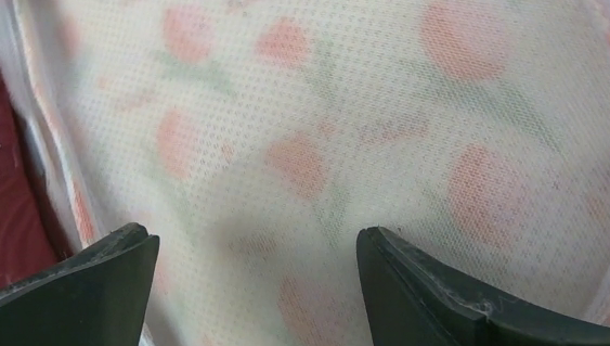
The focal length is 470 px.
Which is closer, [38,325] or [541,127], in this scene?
[38,325]

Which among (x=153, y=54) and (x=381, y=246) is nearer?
(x=381, y=246)

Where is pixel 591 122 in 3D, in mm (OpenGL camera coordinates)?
(76, 14, -132)

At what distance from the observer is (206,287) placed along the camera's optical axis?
0.169 metres

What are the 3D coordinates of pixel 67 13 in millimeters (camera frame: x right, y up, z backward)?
(-109, 73, -206)

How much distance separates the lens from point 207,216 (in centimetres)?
17.0

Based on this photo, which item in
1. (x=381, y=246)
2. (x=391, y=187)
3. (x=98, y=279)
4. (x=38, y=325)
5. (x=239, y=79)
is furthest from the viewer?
(x=239, y=79)

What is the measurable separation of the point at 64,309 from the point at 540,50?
136mm

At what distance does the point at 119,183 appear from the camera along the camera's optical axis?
0.185 m

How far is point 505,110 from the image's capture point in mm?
139

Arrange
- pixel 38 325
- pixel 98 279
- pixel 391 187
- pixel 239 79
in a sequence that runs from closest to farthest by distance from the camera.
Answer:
pixel 38 325
pixel 98 279
pixel 391 187
pixel 239 79

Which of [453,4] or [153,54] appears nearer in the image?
[453,4]

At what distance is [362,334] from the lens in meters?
0.149

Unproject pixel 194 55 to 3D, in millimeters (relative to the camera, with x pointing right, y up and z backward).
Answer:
(-43, 46, -180)

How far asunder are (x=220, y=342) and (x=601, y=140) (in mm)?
134

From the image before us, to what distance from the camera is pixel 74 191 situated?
0.182 metres

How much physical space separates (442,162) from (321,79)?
0.157 feet

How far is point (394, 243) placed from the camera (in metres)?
0.126

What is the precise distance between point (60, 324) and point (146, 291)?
6.2 cm

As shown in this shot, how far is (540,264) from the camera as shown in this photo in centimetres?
13.5

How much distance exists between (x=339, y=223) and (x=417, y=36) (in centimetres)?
6.4

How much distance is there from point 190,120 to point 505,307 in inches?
5.08

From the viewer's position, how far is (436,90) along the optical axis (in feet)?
0.481
